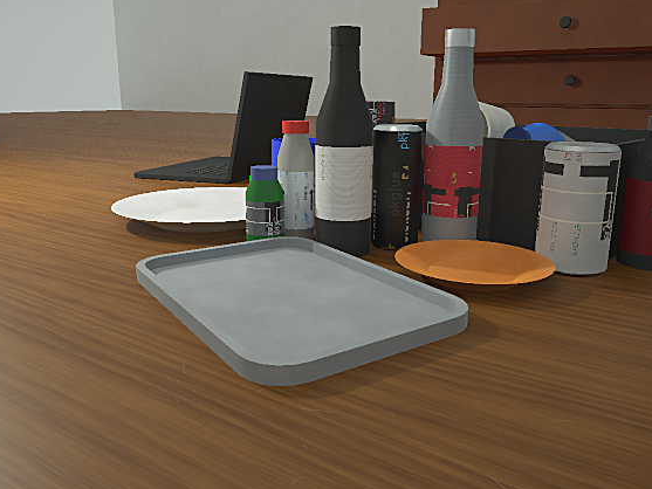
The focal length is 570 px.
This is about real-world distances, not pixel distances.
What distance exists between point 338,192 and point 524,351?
0.259m

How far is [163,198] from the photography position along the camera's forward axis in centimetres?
83.0

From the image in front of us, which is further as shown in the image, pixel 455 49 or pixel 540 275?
pixel 455 49

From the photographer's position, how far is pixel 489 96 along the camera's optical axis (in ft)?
5.361

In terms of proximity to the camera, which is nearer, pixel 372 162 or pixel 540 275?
pixel 540 275

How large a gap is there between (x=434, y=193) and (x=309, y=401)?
339 millimetres

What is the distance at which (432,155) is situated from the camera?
593 mm

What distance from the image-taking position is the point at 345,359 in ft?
1.153

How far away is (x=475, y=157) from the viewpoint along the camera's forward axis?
23.08 inches

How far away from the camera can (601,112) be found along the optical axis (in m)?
1.483

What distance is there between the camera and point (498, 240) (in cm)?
64.4

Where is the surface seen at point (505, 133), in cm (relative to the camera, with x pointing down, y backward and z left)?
(-13.4, -68.5, -21.8)

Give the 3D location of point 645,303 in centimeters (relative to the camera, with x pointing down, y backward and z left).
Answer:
(4.9, -46.8, -26.4)

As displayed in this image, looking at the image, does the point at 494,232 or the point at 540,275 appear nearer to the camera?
the point at 540,275

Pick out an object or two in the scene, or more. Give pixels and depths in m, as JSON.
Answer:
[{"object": "plate", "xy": [474, 263], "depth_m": 0.560}, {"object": "laptop", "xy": [251, 131], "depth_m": 1.077}, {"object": "bottle", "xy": [453, 147], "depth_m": 0.578}]

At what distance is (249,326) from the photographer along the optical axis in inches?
16.15

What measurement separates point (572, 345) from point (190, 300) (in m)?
0.290

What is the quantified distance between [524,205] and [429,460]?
41.1 centimetres
